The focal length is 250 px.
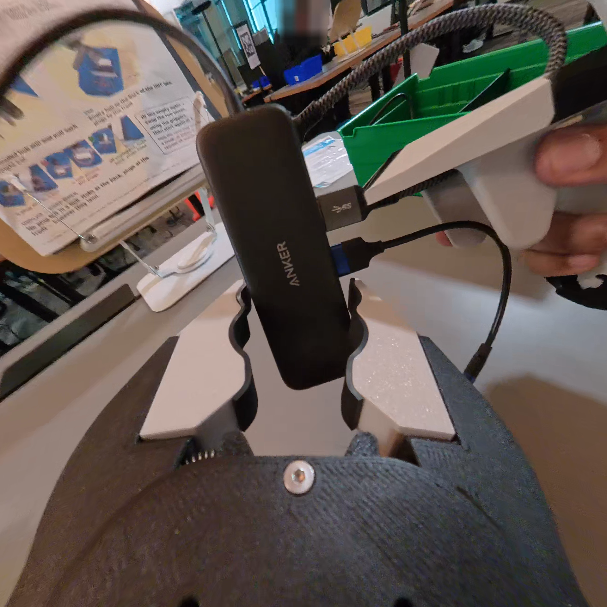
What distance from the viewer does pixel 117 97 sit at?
31.3 cm

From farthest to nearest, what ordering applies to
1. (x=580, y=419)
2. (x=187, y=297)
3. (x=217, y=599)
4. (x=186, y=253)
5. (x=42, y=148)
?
(x=186, y=253) → (x=187, y=297) → (x=42, y=148) → (x=580, y=419) → (x=217, y=599)

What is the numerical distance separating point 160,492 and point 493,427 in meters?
0.076

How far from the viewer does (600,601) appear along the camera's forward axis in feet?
0.369

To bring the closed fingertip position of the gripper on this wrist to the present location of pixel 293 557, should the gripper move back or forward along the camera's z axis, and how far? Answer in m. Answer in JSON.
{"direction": "back", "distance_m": 0.112}

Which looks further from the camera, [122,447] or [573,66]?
[573,66]

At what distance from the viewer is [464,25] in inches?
4.13

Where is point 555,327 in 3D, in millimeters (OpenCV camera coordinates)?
(190, 18, 192)

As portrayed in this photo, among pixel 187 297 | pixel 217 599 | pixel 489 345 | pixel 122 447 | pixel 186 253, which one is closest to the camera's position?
pixel 217 599

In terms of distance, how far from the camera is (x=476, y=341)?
0.206m

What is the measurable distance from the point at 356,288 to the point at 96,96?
16.07 inches

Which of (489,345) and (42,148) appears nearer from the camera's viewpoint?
(489,345)

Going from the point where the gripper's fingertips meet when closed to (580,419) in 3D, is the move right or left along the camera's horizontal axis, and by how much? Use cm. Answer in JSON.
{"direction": "right", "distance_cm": 16.7}

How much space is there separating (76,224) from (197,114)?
217 mm

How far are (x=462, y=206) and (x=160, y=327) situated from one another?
39.6cm

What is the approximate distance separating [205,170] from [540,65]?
1.621ft

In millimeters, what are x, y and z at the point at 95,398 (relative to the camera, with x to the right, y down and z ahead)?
(-266, 121, 325)

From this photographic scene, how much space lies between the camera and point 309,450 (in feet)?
0.642

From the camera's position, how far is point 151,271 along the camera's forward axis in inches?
18.21

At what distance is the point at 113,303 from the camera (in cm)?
49.7

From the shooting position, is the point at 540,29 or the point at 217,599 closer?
the point at 217,599

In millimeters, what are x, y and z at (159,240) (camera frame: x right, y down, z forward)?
(-1647, -716, 2907)

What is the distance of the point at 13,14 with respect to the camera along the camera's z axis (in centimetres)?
28.0

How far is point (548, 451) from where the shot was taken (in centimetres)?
15.0

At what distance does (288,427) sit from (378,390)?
0.541 feet

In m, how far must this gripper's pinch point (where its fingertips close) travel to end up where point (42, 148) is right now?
0.361

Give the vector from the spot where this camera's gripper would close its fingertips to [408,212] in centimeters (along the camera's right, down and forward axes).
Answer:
(14.7, -11.3, 20.3)
